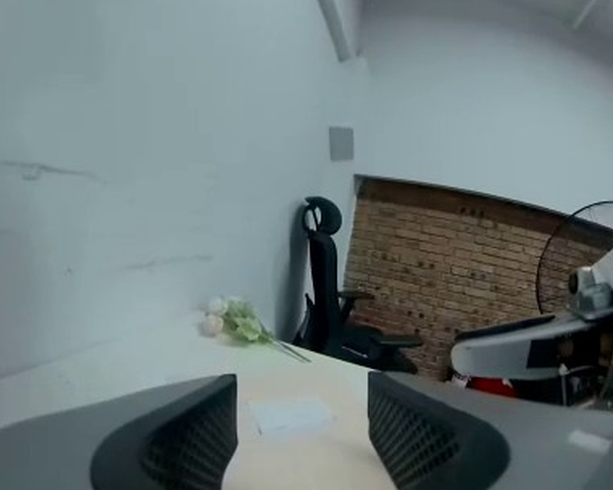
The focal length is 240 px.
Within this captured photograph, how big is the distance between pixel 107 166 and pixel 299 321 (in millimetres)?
1301

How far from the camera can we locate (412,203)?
1571 mm

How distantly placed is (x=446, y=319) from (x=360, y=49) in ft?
6.64

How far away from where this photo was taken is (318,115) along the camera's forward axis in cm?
119.2

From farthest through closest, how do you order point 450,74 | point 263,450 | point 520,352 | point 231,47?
1. point 450,74
2. point 231,47
3. point 263,450
4. point 520,352

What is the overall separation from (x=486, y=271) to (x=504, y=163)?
28.12 inches

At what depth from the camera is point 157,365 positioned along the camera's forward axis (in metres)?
0.34

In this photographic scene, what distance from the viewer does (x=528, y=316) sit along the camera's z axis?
129.9 centimetres

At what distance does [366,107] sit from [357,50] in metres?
0.47

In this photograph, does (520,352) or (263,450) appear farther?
(263,450)

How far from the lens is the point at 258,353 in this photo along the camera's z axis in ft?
1.48

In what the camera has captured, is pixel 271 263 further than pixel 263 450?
Yes

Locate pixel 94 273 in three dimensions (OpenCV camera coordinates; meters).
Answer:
(-0.347, 0.042, 0.324)

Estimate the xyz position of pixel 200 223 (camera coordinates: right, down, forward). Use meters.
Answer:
(-0.253, -0.054, 0.559)

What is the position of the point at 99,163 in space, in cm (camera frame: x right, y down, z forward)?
(-32.3, -13.1, 30.7)

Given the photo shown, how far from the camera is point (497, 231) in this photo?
1.38 meters

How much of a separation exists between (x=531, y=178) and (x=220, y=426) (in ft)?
6.18

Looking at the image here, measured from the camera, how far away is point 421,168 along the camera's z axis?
4.613 ft

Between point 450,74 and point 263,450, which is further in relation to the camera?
point 450,74

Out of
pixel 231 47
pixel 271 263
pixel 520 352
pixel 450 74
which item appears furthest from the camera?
pixel 450 74

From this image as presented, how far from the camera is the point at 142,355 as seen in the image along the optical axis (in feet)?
1.16

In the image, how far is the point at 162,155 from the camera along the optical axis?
42.2 cm

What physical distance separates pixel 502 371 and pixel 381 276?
1.59m
